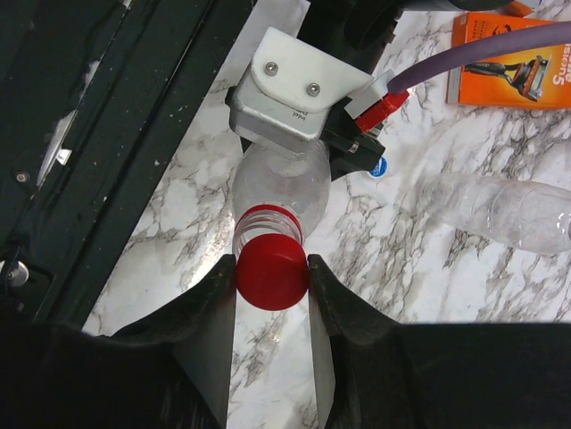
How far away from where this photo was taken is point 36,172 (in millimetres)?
339

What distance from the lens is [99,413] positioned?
43 mm

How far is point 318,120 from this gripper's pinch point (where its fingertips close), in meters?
0.06

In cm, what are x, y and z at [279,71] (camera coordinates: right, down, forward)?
(-0.4, -6.2, 15.0)

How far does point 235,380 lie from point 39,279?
25.2 centimetres

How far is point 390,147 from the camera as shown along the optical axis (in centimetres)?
42.5

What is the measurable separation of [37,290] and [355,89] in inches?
14.88

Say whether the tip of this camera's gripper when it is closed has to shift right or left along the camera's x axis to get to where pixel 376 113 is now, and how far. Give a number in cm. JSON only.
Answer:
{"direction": "right", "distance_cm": 4.1}

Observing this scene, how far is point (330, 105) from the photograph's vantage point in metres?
0.15

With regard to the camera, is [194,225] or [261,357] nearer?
[194,225]

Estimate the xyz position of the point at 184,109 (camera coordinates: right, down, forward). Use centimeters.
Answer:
(-10.9, -11.2, 36.7)

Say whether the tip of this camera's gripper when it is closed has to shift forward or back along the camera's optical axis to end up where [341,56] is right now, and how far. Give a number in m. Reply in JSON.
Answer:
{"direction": "forward", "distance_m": 0.064}

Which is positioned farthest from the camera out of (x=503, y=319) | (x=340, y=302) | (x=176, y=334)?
(x=503, y=319)

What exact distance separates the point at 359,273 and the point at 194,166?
242 millimetres

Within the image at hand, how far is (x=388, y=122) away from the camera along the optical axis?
0.42 metres

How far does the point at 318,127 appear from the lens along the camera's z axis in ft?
0.50

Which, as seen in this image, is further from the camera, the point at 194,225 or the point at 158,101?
the point at 194,225

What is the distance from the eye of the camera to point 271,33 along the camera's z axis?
0.15 meters

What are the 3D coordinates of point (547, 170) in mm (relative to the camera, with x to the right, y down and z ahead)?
(367, -65, 489)

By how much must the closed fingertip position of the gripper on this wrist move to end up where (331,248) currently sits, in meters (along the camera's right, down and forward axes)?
(0.060, 0.019, 0.285)

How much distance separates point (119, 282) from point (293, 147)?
309 mm

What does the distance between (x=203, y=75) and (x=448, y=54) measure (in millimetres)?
297

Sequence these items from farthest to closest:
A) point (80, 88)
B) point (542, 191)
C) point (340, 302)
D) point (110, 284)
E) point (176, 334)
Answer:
point (110, 284) > point (80, 88) > point (542, 191) > point (340, 302) > point (176, 334)

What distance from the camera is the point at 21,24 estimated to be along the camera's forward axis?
31.3 centimetres

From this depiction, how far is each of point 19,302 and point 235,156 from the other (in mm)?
270

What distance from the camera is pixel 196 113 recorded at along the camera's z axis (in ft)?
1.20

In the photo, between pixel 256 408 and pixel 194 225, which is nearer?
pixel 194 225
